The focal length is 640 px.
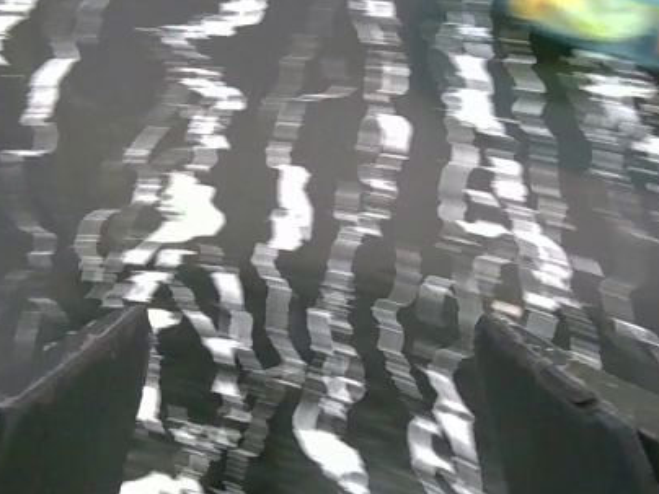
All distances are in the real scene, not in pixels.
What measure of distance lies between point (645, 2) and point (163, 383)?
349 millimetres

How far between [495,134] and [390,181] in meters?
0.079

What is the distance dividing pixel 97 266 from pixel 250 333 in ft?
0.266

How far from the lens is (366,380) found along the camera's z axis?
30.3 centimetres

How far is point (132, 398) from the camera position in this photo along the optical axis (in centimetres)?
14.0

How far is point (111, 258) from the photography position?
308 millimetres

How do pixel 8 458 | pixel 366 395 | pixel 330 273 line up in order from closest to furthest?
pixel 8 458, pixel 366 395, pixel 330 273

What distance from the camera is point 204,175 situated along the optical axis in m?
0.338

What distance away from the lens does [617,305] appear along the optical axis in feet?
1.134

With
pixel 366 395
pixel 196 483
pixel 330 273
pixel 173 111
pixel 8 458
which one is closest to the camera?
pixel 8 458

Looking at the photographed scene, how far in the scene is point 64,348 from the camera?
4.63 inches

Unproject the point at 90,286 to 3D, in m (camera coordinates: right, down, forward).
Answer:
(-0.114, 0.019, 0.300)

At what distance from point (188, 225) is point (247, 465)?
12.2 cm

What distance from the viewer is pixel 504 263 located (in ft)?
1.135

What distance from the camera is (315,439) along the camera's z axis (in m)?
0.286

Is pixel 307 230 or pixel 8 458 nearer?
pixel 8 458

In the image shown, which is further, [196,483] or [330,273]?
[330,273]

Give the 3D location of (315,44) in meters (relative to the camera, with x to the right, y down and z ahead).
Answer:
(-0.009, -0.125, 0.395)

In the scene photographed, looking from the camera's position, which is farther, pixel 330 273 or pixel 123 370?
pixel 330 273

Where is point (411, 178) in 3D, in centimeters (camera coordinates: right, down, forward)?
(4.6, -3.9, 36.1)

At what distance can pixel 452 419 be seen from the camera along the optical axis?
0.301 meters

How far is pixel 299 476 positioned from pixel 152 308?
103mm

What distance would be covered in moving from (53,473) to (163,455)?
18.4 centimetres
